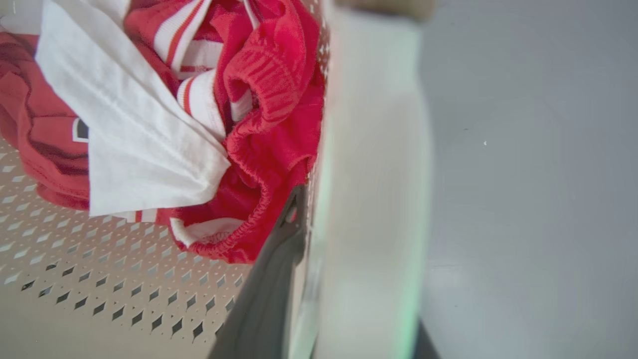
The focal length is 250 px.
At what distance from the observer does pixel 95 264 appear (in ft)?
0.576

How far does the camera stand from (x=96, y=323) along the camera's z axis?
0.482 ft

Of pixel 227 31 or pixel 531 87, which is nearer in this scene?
pixel 227 31

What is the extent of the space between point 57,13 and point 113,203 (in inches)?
4.06

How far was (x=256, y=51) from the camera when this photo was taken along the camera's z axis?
0.110 metres

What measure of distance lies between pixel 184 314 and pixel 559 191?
29.0cm

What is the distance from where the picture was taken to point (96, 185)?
14.6 cm

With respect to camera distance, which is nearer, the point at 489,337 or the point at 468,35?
the point at 468,35

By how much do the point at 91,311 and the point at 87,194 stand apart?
3.01 inches

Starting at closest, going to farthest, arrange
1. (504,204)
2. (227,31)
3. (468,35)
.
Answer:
1. (227,31)
2. (468,35)
3. (504,204)

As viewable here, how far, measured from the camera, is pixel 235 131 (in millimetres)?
129

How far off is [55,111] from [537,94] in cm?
32.2

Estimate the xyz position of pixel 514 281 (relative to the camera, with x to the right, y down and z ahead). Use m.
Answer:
(0.168, 0.089, 0.202)

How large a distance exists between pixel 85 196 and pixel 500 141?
0.293 meters

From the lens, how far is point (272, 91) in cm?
10.8

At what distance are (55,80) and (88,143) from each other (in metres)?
0.037

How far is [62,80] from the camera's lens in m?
0.116

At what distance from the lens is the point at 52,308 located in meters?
0.147

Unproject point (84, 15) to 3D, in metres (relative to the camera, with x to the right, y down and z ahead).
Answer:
(-0.115, -0.080, 0.115)

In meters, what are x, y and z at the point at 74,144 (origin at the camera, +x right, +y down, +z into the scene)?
(-0.153, -0.020, 0.150)

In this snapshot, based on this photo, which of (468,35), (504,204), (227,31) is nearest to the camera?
(227,31)

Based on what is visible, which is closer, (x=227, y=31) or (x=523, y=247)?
(x=227, y=31)

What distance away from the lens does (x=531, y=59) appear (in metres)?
0.153
